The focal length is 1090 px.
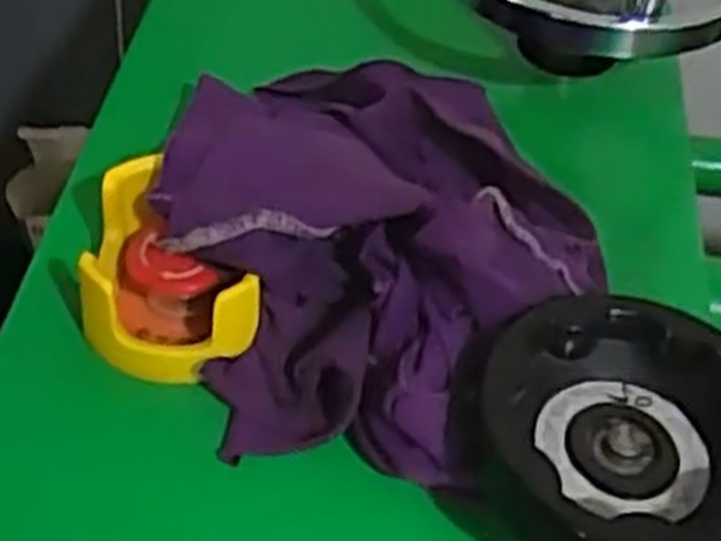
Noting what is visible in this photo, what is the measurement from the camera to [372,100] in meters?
0.449

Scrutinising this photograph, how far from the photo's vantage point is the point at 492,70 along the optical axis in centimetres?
54.3

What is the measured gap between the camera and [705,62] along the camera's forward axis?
148.5 cm

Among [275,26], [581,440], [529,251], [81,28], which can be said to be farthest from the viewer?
[81,28]

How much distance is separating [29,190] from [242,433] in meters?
0.784

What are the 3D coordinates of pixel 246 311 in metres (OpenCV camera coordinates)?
(-0.040, 0.014, 0.381)

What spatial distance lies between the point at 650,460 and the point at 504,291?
6.8 cm

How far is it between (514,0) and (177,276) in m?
0.186

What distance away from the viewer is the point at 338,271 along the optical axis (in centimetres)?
40.5

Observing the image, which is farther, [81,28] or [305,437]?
[81,28]

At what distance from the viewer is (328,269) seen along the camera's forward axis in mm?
404

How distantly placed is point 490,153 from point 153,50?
0.602 meters

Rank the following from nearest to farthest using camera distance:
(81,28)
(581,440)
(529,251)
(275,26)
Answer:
(581,440), (529,251), (275,26), (81,28)

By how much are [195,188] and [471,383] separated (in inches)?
4.74

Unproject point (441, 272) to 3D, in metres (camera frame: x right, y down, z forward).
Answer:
(0.026, 0.001, 0.364)

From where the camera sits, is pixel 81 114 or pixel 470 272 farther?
pixel 81 114

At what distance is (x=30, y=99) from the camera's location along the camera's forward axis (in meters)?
1.036

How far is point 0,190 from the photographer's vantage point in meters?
1.105

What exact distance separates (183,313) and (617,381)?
6.19 inches

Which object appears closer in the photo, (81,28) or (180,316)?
(180,316)

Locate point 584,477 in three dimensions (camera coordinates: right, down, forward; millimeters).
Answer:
(68, 64, 346)

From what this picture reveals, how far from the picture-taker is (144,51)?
972mm

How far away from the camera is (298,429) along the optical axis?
14.94 inches
